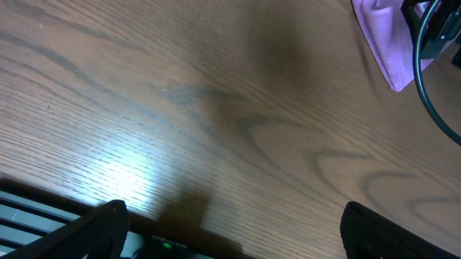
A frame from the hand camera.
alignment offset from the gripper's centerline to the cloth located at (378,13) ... 21 cm to the right / 8 cm up
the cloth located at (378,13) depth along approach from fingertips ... 31 cm
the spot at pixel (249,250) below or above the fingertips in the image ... below
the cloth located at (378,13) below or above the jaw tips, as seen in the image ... above
